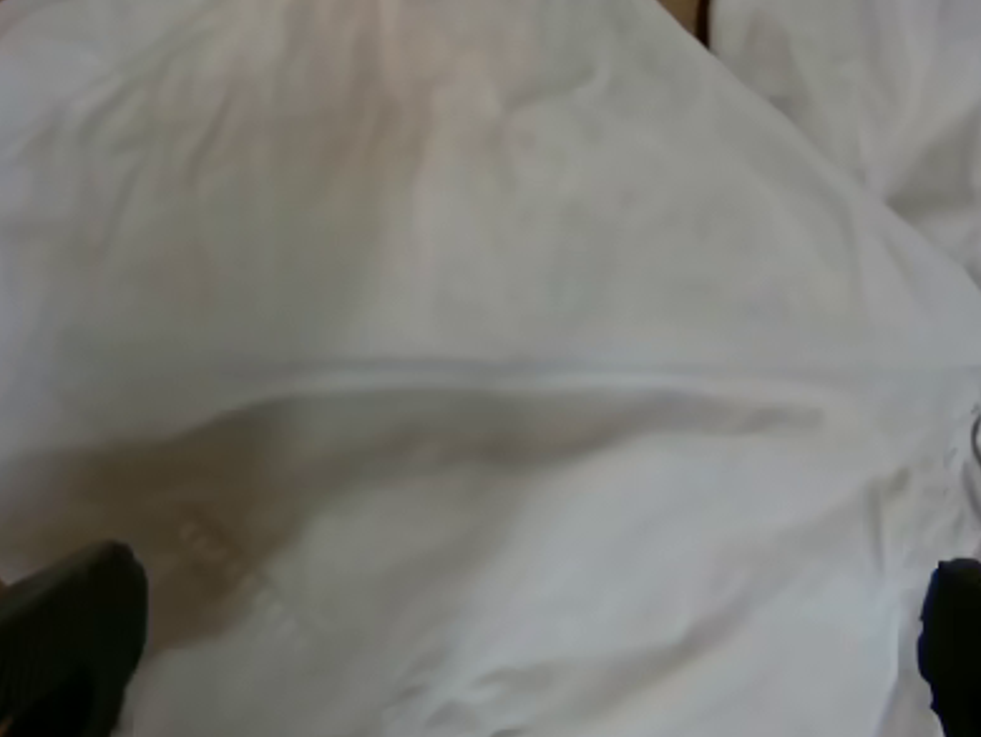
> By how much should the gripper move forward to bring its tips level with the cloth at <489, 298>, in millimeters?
About 188 mm.
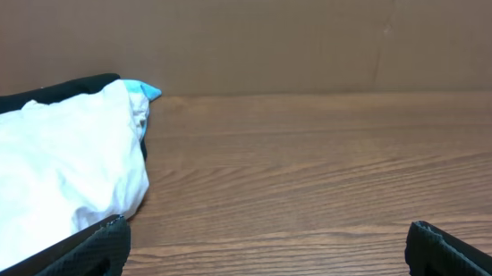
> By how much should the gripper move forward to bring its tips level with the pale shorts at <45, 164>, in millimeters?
About 168 mm.
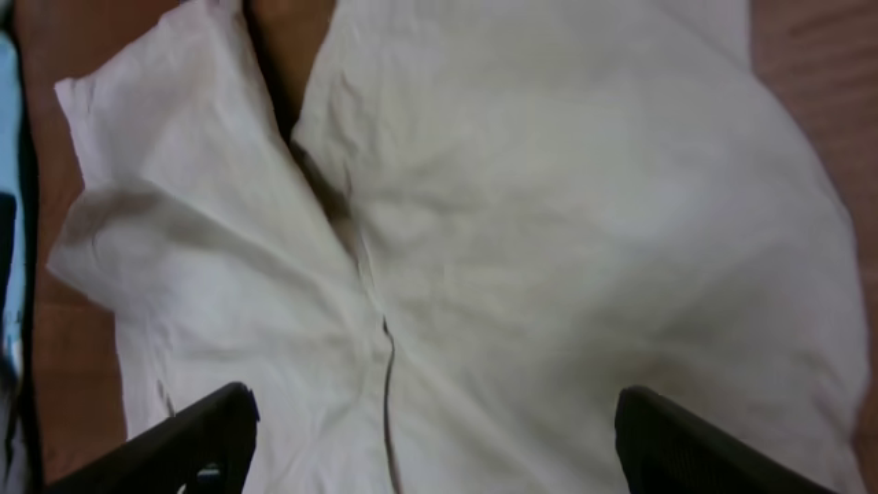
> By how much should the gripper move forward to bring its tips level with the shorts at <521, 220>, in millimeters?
About 174 mm.
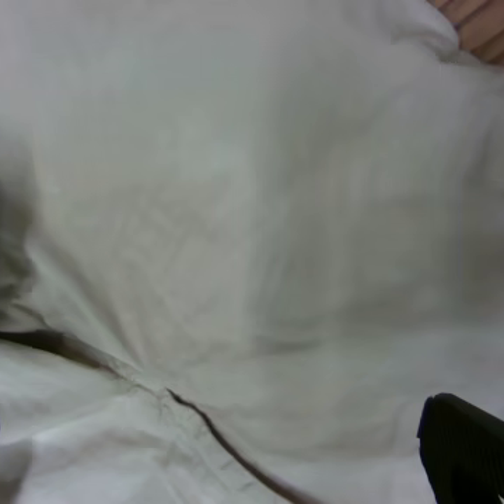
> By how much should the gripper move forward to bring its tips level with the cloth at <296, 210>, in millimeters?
About 144 mm.
